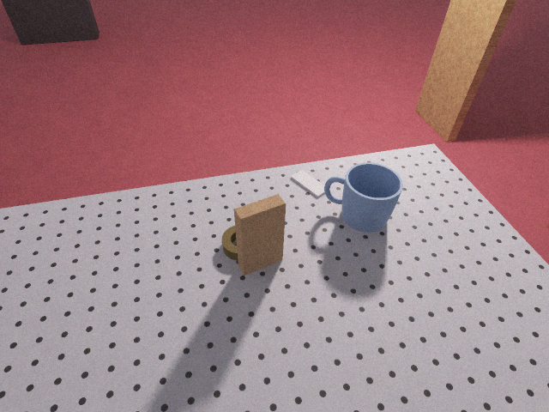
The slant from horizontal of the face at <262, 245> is 90°.
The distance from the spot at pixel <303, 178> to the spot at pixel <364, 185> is 121 millimetres.
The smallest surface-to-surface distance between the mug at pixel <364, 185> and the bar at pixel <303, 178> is 32 millimetres.
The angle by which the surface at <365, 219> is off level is 85°.
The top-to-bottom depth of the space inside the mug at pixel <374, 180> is 76 millimetres.
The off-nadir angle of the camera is 45°.
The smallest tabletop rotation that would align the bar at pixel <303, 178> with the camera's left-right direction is 48°.
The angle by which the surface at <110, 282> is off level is 0°.
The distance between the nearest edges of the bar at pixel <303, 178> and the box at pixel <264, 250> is 149 millimetres.
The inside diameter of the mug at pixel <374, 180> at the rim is 84 millimetres.
